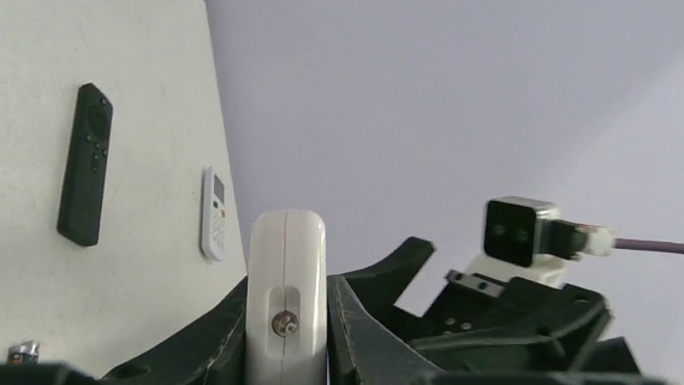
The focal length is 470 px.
In the image, the black remote at pixel [88, 155] is, relative to the slim white remote at pixel [213, 209], on the left.
toward the slim white remote at pixel [213, 209], the camera-relative depth direction for the black remote at pixel [88, 155]: farther
